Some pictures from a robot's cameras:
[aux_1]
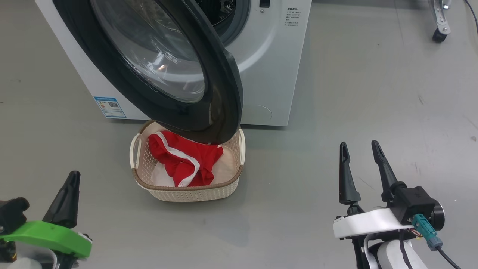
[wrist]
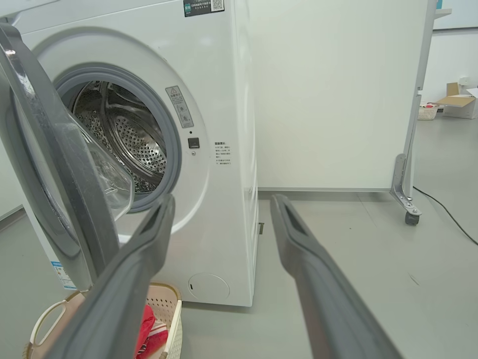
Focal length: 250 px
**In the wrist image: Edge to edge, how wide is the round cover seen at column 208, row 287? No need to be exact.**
10 cm

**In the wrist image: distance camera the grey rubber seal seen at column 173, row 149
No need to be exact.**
46 cm

